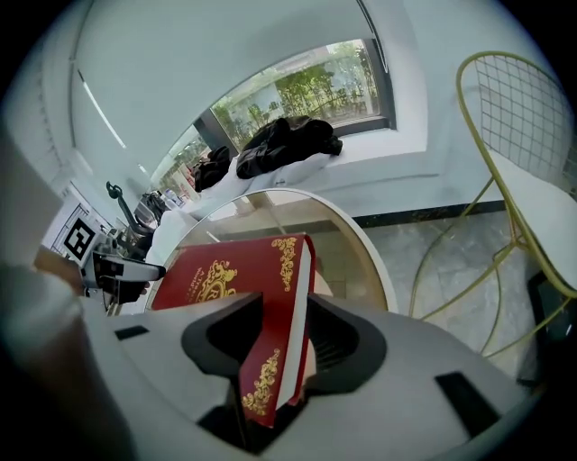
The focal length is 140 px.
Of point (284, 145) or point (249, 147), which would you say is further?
point (249, 147)

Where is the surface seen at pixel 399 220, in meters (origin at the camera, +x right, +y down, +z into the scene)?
(0.531, -0.040, 0.537)

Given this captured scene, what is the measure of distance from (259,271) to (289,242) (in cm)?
4.2

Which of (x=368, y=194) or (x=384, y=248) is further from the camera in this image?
(x=384, y=248)

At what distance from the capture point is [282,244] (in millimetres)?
135

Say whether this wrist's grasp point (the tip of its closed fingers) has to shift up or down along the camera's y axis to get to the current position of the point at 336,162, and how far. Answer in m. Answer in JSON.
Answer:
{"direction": "up", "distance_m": 0.279}

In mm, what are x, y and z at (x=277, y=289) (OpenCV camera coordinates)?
(-9, 54, 115)

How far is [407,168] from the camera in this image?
0.354m

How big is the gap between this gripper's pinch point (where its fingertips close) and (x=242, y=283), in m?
0.046

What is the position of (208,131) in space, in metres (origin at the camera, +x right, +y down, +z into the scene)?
(-0.439, -0.539, 0.600)

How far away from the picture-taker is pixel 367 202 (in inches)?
19.76

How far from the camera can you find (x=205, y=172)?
2.080 feet

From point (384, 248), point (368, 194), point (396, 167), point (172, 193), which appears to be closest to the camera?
point (396, 167)

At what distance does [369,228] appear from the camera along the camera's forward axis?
2.045 feet

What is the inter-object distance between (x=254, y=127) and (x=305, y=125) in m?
0.552

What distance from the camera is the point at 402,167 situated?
0.357 m

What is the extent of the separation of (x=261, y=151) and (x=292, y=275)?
49.2cm

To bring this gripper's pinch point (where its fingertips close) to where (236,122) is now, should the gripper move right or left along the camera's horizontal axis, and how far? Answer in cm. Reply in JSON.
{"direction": "left", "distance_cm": 32.5}

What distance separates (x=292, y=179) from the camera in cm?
44.9

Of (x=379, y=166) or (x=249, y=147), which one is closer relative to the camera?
(x=379, y=166)

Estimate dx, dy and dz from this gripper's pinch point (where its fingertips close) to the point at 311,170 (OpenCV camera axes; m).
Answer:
(0.087, -0.248, 0.326)

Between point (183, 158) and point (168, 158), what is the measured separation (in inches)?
8.36

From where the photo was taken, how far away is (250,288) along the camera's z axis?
124mm

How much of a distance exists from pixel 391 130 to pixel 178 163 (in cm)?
166.7

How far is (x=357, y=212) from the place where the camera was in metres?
0.553

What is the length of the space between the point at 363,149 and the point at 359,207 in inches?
9.19

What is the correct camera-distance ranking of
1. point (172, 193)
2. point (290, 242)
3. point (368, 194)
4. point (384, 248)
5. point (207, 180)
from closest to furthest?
point (290, 242)
point (368, 194)
point (384, 248)
point (207, 180)
point (172, 193)
